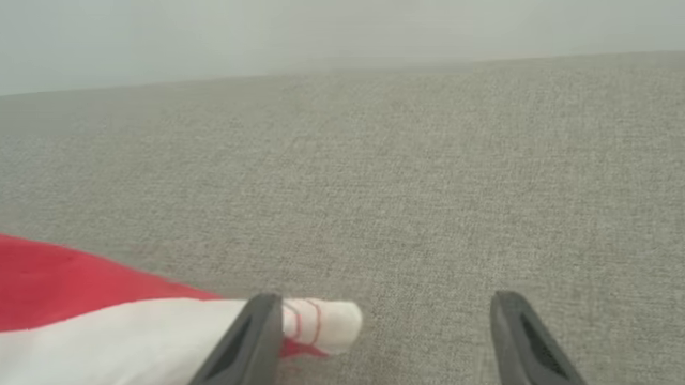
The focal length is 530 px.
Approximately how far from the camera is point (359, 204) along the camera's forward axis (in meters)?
0.199

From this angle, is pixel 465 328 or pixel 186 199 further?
pixel 186 199

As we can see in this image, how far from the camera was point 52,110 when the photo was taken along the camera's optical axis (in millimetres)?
319

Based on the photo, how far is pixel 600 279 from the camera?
0.150m

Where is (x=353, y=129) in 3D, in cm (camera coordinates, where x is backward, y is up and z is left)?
(-23.9, 2.7, -0.6)

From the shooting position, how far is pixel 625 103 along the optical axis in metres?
0.214

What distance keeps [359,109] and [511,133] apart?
0.072m

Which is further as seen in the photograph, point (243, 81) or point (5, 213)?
point (243, 81)

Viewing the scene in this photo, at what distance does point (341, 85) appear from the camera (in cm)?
27.3

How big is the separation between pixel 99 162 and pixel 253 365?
0.206 metres

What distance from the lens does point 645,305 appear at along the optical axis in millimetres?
140

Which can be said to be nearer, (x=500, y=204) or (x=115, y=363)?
(x=115, y=363)

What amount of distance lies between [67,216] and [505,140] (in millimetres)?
185

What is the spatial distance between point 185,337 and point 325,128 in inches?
5.96

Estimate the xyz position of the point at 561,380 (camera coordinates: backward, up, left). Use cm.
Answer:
(-8.0, -3.1, -3.6)

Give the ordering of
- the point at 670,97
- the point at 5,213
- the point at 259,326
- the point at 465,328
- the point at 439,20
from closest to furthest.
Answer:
the point at 259,326, the point at 465,328, the point at 670,97, the point at 5,213, the point at 439,20

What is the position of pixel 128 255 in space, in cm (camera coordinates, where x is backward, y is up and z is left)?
(-20.8, -2.5, 8.0)

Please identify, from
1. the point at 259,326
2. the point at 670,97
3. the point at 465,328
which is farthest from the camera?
the point at 670,97

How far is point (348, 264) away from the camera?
0.179 m

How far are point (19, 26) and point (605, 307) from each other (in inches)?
25.10

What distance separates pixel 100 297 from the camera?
0.113 m

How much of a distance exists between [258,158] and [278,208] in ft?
0.119

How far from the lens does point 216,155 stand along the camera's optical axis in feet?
0.808
